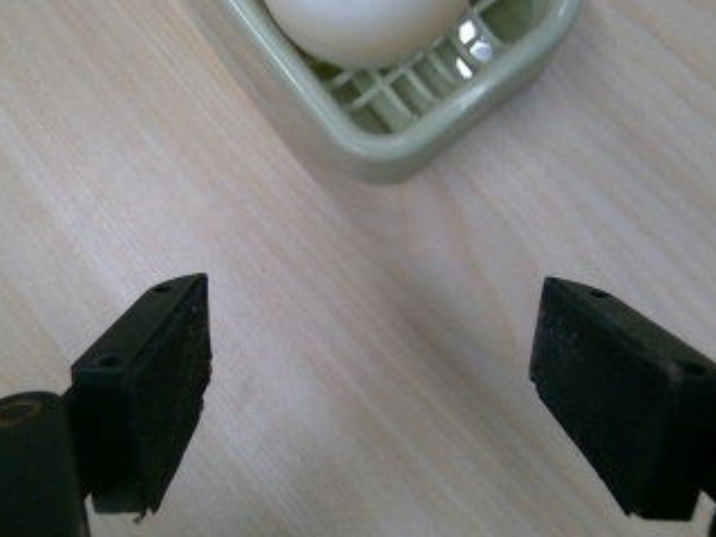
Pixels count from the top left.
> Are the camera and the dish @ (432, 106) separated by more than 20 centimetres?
no
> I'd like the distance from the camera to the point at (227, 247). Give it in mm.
176 millimetres
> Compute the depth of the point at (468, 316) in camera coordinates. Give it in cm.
17.3 centimetres
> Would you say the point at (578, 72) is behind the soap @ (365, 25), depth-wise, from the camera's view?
yes
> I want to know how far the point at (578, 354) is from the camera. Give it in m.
0.087 metres
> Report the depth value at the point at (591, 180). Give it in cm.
16.9 centimetres
